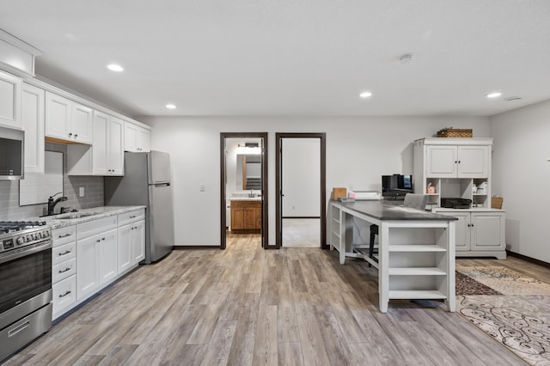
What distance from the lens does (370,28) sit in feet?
7.13

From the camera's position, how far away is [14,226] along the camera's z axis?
2270 mm

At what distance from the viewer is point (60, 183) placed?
344cm

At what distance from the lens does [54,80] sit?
3387 millimetres

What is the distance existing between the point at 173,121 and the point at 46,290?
137 inches

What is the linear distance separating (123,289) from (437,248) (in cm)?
348

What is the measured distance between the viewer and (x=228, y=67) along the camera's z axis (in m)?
2.94

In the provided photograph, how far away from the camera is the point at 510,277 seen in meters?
3.72

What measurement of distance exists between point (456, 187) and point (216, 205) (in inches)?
173

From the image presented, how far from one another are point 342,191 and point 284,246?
1.54 metres

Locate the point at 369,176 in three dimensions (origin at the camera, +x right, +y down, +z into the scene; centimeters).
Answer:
(174, -12, 523)

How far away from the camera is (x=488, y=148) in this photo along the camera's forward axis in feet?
15.7

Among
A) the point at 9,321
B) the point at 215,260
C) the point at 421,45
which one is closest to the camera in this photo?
the point at 9,321

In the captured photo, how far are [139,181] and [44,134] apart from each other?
5.22 feet

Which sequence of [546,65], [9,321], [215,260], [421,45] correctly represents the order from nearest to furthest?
[9,321]
[421,45]
[546,65]
[215,260]

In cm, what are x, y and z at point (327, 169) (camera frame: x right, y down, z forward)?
(98, -25, 523)

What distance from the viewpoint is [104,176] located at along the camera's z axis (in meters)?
4.35

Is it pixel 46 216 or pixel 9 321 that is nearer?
pixel 9 321

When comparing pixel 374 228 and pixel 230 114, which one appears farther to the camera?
pixel 230 114

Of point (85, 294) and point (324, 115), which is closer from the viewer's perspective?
point (85, 294)

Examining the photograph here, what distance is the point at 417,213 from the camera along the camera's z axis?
3035 millimetres

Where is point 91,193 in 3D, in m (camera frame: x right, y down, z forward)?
(-2.61, 0.15, 4.03)

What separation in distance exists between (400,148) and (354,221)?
166cm
